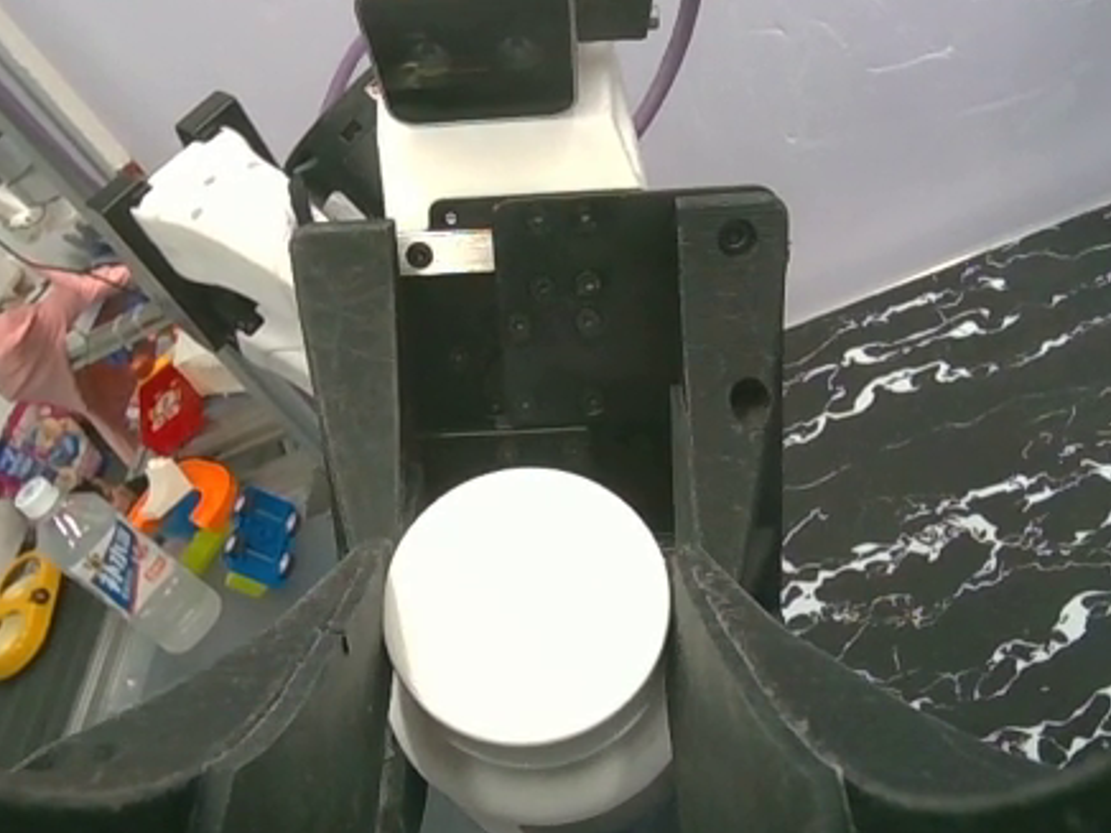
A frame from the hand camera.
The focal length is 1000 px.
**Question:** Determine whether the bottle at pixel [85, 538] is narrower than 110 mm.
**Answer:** Yes.

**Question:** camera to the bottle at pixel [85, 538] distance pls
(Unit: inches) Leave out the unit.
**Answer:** 31.7

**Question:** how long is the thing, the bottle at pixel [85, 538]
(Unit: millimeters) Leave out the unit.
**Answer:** 199

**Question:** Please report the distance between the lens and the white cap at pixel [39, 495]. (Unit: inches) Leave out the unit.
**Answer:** 31.9

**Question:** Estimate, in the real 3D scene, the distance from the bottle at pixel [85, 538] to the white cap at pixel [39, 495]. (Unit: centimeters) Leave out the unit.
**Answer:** 5.3

